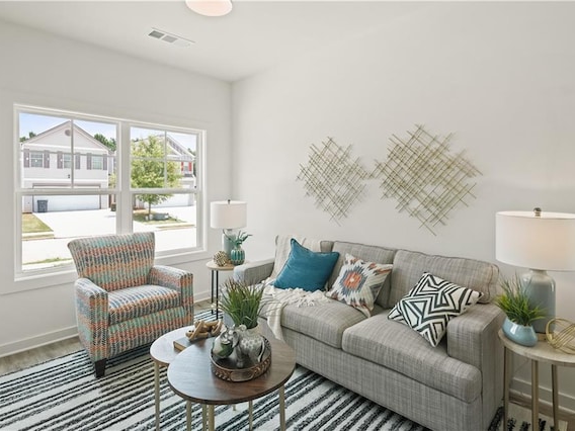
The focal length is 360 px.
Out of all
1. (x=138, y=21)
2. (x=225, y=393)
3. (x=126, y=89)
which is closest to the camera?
(x=225, y=393)

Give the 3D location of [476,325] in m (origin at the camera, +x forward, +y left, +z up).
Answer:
(1.91, -0.99, -0.58)

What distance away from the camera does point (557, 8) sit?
218cm

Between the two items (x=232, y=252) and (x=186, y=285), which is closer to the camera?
(x=186, y=285)

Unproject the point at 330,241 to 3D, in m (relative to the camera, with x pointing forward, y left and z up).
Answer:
(3.38, -0.40, -0.24)

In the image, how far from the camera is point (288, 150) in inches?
153

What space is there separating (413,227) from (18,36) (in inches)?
140

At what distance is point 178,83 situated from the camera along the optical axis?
4.00 m

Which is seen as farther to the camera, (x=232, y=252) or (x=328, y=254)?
(x=232, y=252)

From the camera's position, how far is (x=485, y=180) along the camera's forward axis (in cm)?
250

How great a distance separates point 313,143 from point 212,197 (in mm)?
1502

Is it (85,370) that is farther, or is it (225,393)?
(85,370)

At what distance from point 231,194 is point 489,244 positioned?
119 inches

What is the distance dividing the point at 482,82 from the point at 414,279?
1445mm

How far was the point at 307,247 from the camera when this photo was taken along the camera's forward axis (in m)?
3.34

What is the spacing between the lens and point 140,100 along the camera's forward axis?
3.70 meters

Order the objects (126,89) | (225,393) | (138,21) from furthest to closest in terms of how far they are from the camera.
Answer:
(126,89), (138,21), (225,393)

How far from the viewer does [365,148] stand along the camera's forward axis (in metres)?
3.18

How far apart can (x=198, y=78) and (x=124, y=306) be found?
8.85 ft

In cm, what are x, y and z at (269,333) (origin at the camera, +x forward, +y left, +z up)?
(276, 13, -90)

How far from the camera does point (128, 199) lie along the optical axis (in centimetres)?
372

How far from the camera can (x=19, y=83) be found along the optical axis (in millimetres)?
2969

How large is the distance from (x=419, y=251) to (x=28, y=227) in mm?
3326
